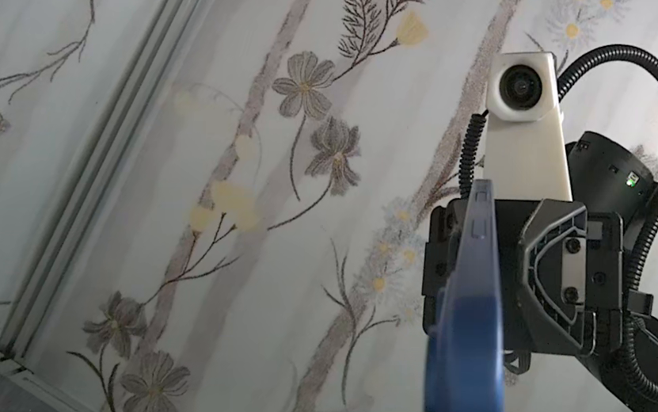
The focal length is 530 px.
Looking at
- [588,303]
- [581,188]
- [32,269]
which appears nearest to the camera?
[588,303]

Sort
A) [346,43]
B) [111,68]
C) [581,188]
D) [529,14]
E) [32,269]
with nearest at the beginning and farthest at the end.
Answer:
1. [581,188]
2. [529,14]
3. [346,43]
4. [111,68]
5. [32,269]

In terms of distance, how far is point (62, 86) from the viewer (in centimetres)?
82.1

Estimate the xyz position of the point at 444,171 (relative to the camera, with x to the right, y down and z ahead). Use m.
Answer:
(0.169, -0.047, 0.757)

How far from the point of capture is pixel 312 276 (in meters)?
0.826

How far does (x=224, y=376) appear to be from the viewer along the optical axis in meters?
0.873

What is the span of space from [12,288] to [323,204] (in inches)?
18.07

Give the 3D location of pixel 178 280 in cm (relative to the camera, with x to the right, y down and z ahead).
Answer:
(-20.9, 10.0, 89.4)

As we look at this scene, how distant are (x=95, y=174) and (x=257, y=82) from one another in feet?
0.886

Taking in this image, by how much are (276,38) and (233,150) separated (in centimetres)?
16.9

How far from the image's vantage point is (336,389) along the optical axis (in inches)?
32.19

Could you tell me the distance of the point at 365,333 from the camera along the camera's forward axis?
0.802m

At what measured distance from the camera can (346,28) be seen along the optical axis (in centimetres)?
80.0

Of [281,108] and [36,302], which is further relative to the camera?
[36,302]

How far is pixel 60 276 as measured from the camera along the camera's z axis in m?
0.941

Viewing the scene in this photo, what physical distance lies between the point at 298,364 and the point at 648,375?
0.591m

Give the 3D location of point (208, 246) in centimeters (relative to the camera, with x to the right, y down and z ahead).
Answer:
(-16.6, 5.4, 87.8)

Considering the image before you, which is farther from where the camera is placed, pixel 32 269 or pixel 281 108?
pixel 32 269

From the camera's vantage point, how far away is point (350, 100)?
0.800 m

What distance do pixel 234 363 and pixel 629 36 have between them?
730mm

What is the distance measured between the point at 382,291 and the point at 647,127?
1.443 feet

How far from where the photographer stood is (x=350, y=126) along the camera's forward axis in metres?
0.802

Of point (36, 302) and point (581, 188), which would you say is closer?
point (581, 188)
